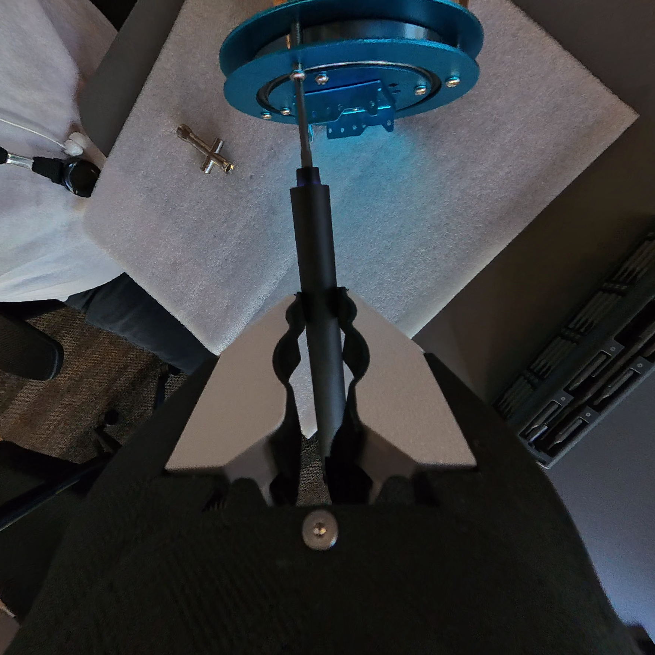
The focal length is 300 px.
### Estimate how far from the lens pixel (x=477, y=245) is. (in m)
About 0.207 metres from the camera.

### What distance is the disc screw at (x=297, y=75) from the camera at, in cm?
10.7 centimetres.

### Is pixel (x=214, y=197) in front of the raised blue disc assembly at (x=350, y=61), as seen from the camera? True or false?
False.

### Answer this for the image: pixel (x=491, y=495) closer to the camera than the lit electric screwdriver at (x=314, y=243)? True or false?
True.

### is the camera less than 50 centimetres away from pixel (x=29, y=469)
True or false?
False.

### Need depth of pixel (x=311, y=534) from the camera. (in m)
The camera is 0.052 metres from pixel (x=311, y=534).

